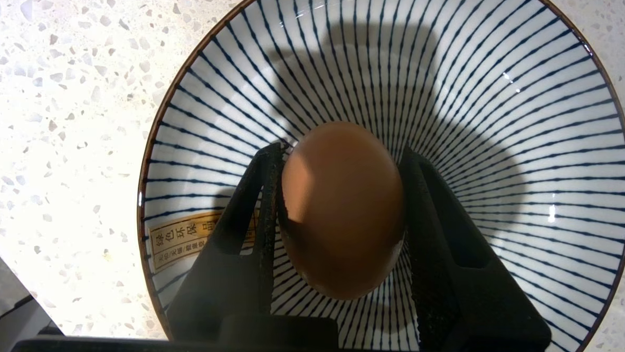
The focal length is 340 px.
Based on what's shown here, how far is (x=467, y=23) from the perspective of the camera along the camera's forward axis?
0.136 meters

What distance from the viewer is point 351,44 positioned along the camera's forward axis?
13.9cm

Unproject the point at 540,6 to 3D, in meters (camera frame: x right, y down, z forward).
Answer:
(0.085, -0.063, 0.126)

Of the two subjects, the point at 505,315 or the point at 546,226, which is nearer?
the point at 505,315

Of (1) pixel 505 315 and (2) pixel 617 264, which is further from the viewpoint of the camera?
(2) pixel 617 264

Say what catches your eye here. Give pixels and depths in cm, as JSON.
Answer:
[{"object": "striped bowl", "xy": [498, 90], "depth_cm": 14.6}, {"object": "egg", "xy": [342, 209], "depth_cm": 10.2}]

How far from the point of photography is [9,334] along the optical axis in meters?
0.681

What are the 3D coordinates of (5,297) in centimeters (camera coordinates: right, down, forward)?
(-82.1, 32.6, 89.5)

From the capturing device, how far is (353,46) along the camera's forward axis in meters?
0.140

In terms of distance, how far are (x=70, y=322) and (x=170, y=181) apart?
7.7 centimetres

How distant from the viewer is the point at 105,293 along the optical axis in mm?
138

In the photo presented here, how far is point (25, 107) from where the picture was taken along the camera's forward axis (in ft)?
0.423

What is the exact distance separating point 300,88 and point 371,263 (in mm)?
75

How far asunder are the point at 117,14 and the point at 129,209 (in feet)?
0.253

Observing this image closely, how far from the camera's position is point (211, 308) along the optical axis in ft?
0.233

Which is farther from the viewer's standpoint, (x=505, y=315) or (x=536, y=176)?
(x=536, y=176)

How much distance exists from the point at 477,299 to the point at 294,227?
54 millimetres

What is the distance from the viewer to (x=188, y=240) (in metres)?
0.127
